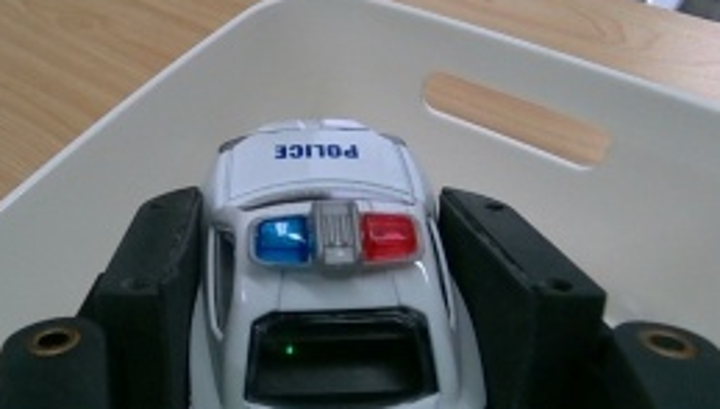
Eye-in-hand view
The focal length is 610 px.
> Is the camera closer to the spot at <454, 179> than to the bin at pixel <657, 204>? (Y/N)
N
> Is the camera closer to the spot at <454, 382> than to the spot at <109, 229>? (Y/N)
Y
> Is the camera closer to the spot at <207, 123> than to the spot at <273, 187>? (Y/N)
N
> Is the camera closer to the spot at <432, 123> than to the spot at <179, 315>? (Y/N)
N
